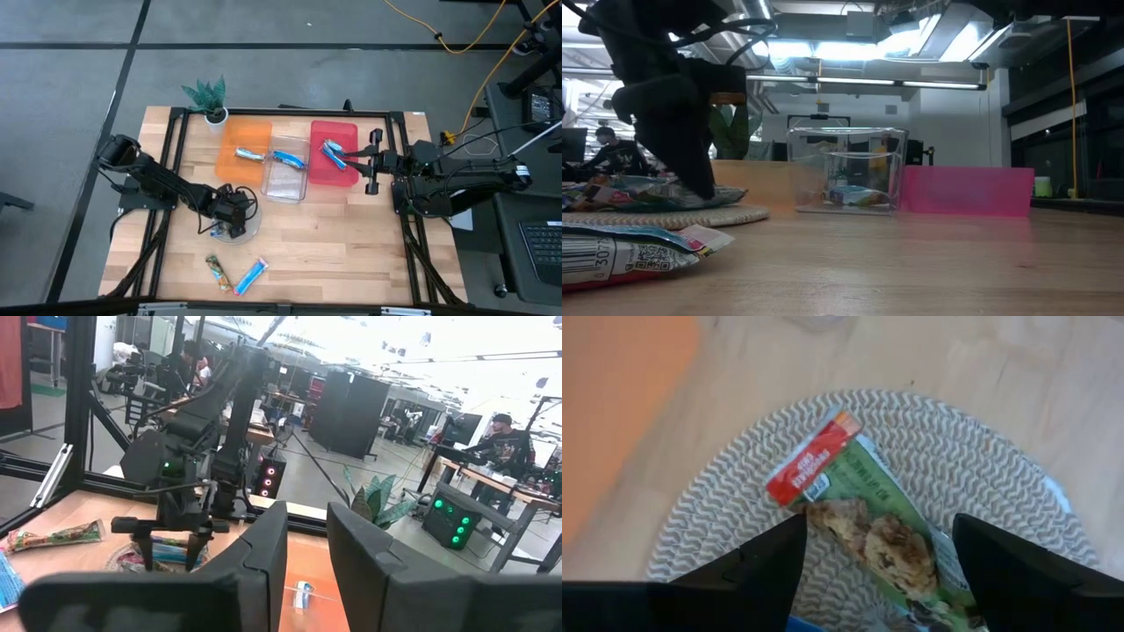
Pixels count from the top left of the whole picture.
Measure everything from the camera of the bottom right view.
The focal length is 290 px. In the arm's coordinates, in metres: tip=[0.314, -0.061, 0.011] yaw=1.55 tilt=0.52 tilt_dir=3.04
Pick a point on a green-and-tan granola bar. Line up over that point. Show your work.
Green-and-tan granola bar: at (891, 546)
Where the gripper would land: (871, 526)
Offset right in the image ≈ 0.007 m
Offset up in the image ≈ -0.008 m
Image right, in the arm's axes = (cos(yaw), sin(yaw)) = (cos(1.55), sin(1.55)) = (0.021, 1.000)
Image up, in the arm's axes = (-sin(yaw), cos(yaw)) = (-1.000, 0.021)
Move = offset right × image right + offset up × image up = 0.007 × (0.021, 1.000) + (-0.008) × (-1.000, 0.021) = (0.008, 0.007) m
New position = tip + move = (0.314, -0.061) + (0.008, 0.007) = (0.322, -0.054) m
Length of the move = √(0.008² + 0.007²) = 0.011 m
Lined up before moving (within 0.02 m)? 0.011 < 0.02, so yes
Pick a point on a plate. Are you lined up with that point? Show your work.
Plate: at (975, 466)
Where the gripper would land: (871, 526)
Offset right in the image ≈ 0.051 m
Offset up in the image ≈ 0.027 m
Image right, in the arm's axes = (cos(yaw), sin(yaw)) = (cos(1.55), sin(1.55)) = (0.021, 1.000)
Image up, in the arm's axes = (-sin(yaw), cos(yaw)) = (-1.000, 0.021)
Move = offset right × image right + offset up × image up = 0.051 × (0.021, 1.000) + 0.027 × (-1.000, 0.021) = (-0.026, 0.052) m
New position = tip + move = (0.314, -0.061) + (-0.026, 0.052) = (0.288, -0.009) m
Length of the move = √((-0.026)² + 0.052²) = 0.058 m
Lined up (within 0.02 m)? 0.058 ≥ 0.02, so no
